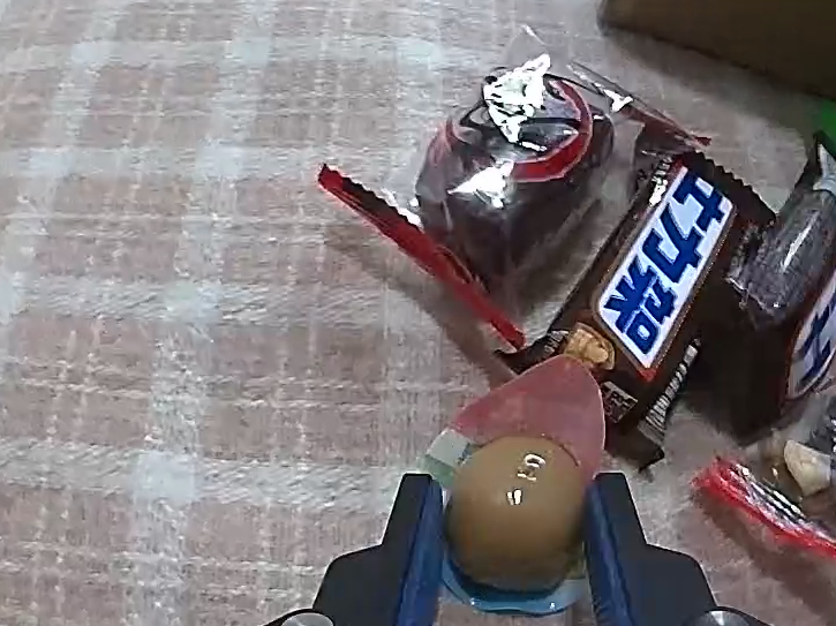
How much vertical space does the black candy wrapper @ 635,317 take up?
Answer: Its top is 1.9 cm up.
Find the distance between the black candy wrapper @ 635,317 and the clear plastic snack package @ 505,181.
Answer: It comes to 3.6 cm.
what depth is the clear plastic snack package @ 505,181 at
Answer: It's about 13.4 cm away.
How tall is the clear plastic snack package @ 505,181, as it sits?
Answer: Its top is 3.0 cm up.
